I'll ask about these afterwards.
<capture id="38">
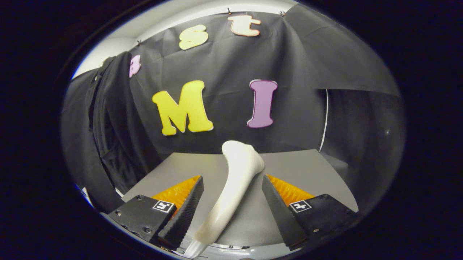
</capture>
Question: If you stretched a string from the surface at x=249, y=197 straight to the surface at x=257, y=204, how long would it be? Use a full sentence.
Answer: In the real scene, the surface at x=249, y=197 and the surface at x=257, y=204 are separated by 24 mm, point to point.

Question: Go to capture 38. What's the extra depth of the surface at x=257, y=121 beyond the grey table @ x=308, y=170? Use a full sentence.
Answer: Taking the grey table @ x=308, y=170 as the reference, the surface at x=257, y=121 is farther away by 402 mm.

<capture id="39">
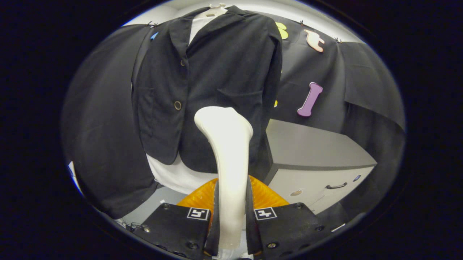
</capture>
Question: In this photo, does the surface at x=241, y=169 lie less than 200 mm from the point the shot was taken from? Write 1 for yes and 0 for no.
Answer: 1

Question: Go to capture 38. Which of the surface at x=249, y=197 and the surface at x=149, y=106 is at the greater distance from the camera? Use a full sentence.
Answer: Of the surface at x=249, y=197 and the surface at x=149, y=106, the one with the larger depth is the surface at x=149, y=106.

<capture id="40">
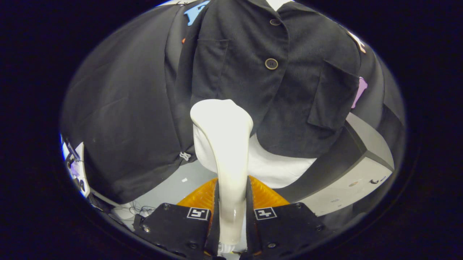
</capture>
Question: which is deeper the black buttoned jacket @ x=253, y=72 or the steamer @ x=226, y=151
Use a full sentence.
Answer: Checking the black buttoned jacket @ x=253, y=72 against the steamer @ x=226, y=151, the farther from the camera turns out to be the black buttoned jacket.

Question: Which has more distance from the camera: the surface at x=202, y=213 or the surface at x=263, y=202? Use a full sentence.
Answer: Of the surface at x=263, y=202 and the surface at x=202, y=213, the more remote from the camera is the surface at x=263, y=202.

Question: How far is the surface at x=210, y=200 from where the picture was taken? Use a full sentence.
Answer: The distance from the camera to the surface at x=210, y=200 comes out to 89 mm.

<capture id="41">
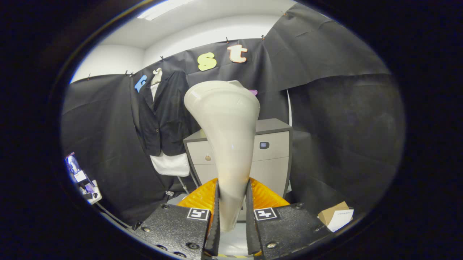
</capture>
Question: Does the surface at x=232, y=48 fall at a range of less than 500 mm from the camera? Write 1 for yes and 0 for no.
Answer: 0

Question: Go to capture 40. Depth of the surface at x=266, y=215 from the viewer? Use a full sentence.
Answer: Looking through the camera, the surface at x=266, y=215 is about 60 mm away.

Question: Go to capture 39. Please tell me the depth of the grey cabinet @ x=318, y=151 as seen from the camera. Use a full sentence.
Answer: The distance from the camera to the grey cabinet @ x=318, y=151 is 277 mm.

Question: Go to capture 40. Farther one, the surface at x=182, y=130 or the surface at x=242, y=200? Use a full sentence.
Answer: Of the pair the surface at x=182, y=130 and the surface at x=242, y=200, the one farther out is the surface at x=182, y=130.

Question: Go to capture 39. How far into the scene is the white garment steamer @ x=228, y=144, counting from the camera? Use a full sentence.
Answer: The distance between the lens and the white garment steamer @ x=228, y=144 is 135 mm.

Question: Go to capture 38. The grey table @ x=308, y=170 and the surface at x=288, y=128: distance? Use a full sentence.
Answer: A straight line from the grey table @ x=308, y=170 to the surface at x=288, y=128 would be 434 mm long.

